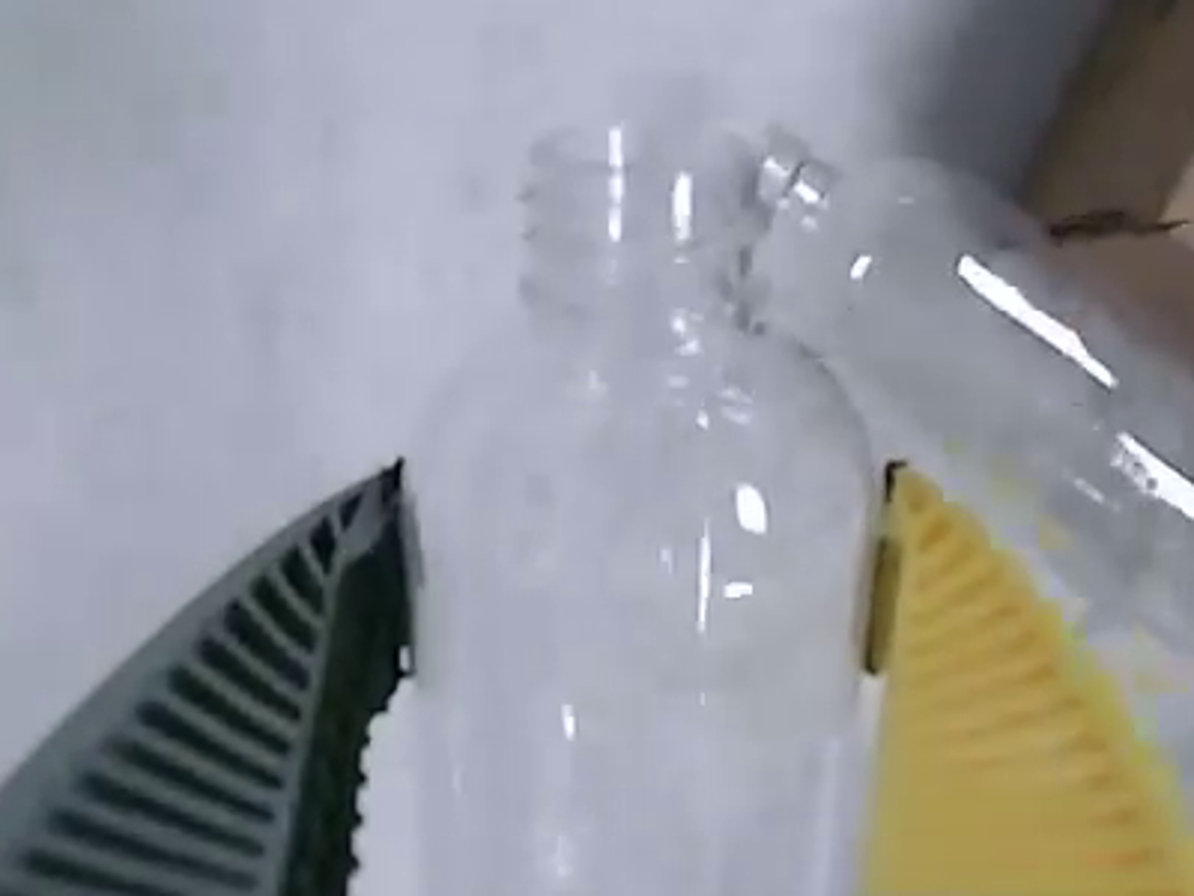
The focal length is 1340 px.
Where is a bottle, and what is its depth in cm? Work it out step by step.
Location: (643, 473)
Edge pixels: (422, 576), (867, 576)
Apparent size = 867 − 422 = 445 px
Actual size ≈ 3.9 cm
Depth = focal length × actual size / apparent size = 1340 × 3.9 / 445 = 11.7 cm
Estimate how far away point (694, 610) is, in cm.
11.1
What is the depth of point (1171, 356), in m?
0.24
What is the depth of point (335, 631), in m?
0.11
